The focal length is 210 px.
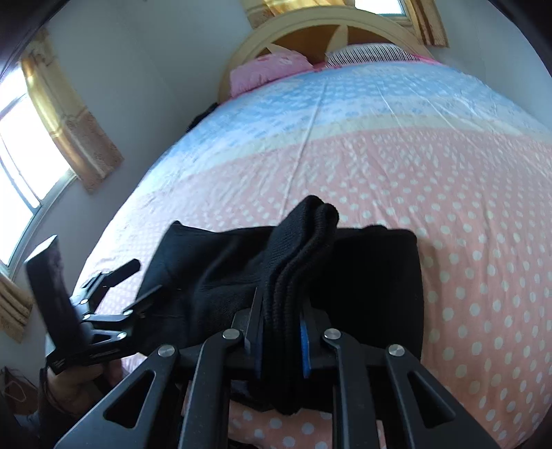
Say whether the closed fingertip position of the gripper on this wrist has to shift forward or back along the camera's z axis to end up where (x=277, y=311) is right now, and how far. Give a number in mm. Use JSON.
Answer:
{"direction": "back", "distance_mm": 34}

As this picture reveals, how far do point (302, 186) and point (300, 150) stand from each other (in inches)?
4.60

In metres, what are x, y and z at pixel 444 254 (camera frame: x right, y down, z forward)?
(0.142, 0.014, 0.139)

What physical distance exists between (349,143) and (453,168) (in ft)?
0.575

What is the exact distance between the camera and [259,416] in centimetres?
12.5

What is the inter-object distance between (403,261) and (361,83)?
28.79 inches

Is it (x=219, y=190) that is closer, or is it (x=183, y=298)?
(x=183, y=298)

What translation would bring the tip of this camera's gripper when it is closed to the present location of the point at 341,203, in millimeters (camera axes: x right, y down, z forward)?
(70, -75, 102)

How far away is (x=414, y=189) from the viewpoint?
196 millimetres

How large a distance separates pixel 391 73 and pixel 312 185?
79.9 cm

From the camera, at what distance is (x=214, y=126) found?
31.68 inches

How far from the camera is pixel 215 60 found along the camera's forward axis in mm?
1347

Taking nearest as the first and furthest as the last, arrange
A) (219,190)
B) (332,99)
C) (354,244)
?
(354,244)
(219,190)
(332,99)

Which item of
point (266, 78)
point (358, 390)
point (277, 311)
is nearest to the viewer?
point (358, 390)

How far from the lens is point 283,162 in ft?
1.156

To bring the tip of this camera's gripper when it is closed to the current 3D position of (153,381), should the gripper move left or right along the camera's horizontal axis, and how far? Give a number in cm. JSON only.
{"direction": "left", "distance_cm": 4.1}

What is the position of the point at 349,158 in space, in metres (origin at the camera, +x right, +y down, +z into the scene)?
(0.106, -0.117, 0.287)

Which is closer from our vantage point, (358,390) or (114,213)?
(358,390)

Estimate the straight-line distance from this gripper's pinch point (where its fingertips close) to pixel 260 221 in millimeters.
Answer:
155

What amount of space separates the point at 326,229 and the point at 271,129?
0.452 meters

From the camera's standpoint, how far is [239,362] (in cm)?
6.4

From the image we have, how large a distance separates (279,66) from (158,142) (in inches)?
50.00

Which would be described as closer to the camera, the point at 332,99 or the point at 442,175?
the point at 442,175

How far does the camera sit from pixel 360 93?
47.7cm

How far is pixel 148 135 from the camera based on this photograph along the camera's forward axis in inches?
58.45

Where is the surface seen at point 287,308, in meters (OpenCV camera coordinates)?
(0.005, 0.033, 0.095)

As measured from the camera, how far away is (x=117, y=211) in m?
1.261
